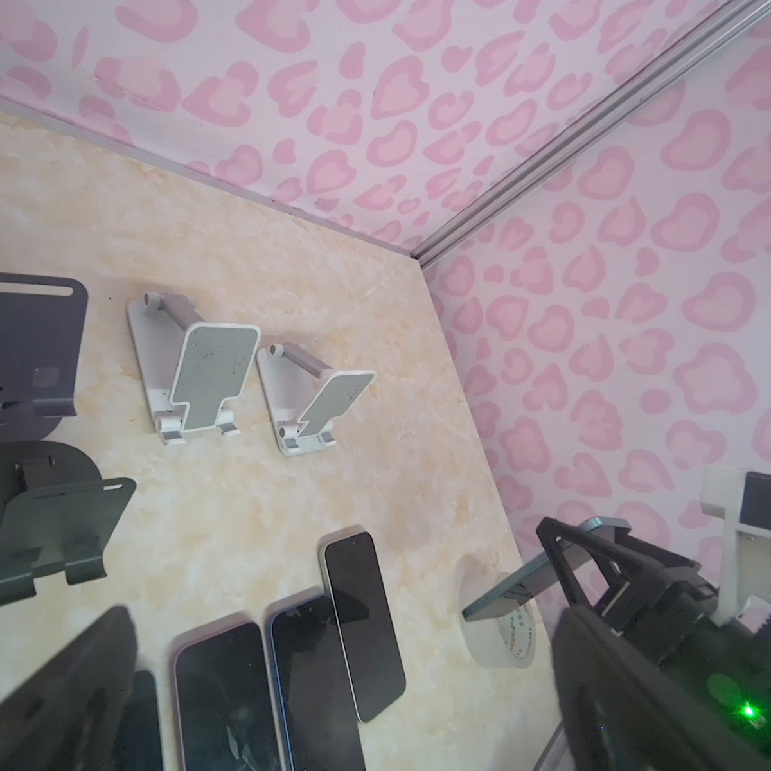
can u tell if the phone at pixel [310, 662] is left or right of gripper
Left
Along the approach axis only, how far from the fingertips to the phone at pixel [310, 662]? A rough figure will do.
~16 cm
